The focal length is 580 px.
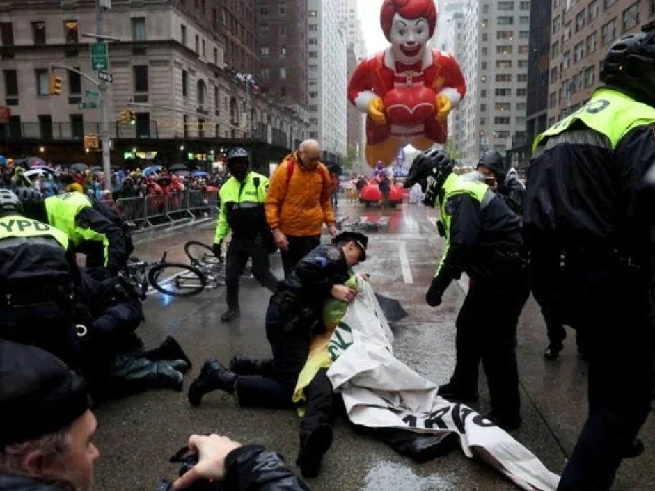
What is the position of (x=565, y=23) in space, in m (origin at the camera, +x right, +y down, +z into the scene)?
(28.73, -26.76, 69.75)

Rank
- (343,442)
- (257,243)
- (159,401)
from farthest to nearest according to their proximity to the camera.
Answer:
(257,243)
(159,401)
(343,442)

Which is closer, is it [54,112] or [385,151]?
[385,151]

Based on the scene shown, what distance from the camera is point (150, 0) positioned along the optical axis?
4469 centimetres

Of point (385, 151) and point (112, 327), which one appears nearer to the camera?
point (112, 327)

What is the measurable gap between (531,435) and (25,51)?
52662 millimetres

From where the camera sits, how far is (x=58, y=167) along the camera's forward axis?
2205 cm

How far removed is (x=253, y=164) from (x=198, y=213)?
29.3m

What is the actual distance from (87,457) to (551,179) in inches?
86.9

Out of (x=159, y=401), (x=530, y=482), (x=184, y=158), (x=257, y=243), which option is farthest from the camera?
(x=184, y=158)

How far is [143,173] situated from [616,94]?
2414cm

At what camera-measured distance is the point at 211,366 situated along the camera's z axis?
428cm

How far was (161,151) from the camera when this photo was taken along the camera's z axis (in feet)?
146

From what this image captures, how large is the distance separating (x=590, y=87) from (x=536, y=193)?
6348 centimetres

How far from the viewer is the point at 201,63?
51141 mm

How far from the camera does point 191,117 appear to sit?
4820 centimetres

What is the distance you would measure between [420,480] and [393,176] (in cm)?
3352

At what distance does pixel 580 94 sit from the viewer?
62.3 meters

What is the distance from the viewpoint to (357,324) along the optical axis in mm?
4169

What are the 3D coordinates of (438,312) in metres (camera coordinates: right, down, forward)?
(1.40, 0.84, 7.24)

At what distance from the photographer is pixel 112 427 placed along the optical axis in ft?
13.1

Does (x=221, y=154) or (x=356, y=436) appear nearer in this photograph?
(x=356, y=436)

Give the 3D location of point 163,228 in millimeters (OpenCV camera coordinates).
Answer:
(-4942, -513, 17339)
